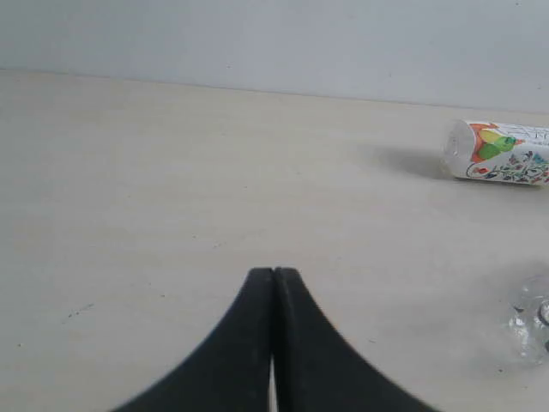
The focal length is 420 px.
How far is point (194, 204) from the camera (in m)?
0.427
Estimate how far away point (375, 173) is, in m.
0.514
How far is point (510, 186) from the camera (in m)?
0.522
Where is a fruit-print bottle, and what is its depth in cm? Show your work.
Position in the image: (502, 154)
Opposite edges: (494, 182), (500, 124)
Apparent span = √((500 − 494)² + (182 − 124)²) = 58 px
Physical span ≈ 7.1 cm
Depth = focal length × physical span ÷ apparent span = 420 × 7.1 ÷ 58 = 51.4 cm
